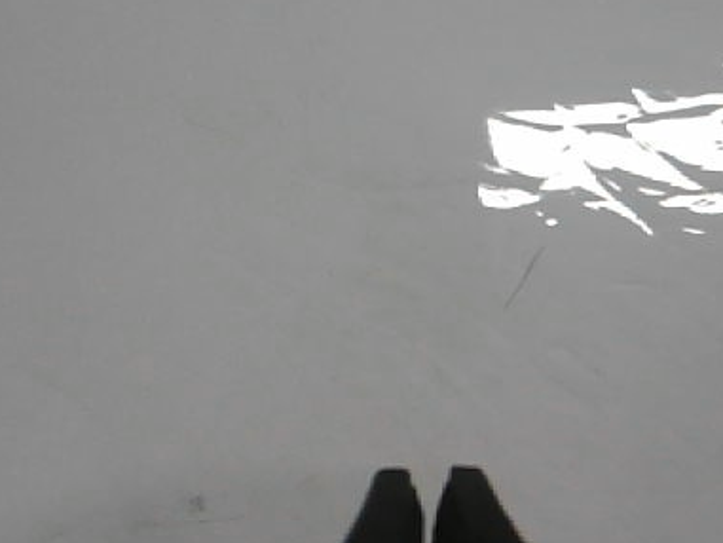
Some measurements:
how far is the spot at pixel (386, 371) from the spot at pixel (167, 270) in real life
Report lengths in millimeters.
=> 55 millimeters
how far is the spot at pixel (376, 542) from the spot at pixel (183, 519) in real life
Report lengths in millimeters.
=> 110 millimeters
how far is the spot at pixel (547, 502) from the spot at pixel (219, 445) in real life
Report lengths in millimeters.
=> 69 millimeters
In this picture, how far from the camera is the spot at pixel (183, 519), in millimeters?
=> 194 millimeters
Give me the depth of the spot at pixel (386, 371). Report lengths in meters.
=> 0.200 meters
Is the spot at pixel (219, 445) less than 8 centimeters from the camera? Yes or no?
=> No
